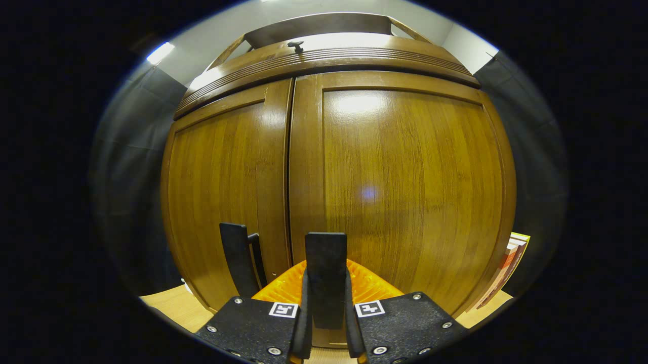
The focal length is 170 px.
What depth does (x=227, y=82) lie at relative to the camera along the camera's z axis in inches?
7.28

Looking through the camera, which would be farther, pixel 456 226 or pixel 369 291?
pixel 456 226

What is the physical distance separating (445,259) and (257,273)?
211 mm

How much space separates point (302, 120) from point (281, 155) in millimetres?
49

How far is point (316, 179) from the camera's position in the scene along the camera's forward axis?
0.153m

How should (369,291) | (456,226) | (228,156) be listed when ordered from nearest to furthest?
1. (369,291)
2. (456,226)
3. (228,156)

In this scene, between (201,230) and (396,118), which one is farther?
(201,230)

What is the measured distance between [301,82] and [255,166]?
0.433ft

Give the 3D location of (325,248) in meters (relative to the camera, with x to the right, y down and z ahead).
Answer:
(0.000, 0.053, 0.112)

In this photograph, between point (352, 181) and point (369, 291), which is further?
point (352, 181)

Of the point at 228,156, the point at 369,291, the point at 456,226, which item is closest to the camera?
the point at 369,291

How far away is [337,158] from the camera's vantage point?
15.1 centimetres

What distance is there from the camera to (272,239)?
0.515 ft

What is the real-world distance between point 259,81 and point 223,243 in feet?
0.793

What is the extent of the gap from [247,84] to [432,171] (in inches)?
10.94

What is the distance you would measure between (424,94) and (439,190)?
129 mm

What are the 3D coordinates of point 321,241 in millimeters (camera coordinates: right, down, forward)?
(-3, 47, 113)

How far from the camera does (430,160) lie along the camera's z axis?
5.30 inches

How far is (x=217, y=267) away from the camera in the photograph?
17.2 centimetres

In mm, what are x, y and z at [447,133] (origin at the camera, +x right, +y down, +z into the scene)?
(133, -65, 130)

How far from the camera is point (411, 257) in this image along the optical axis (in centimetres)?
13.3

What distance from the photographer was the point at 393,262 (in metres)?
0.137

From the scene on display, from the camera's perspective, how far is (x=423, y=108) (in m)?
0.136
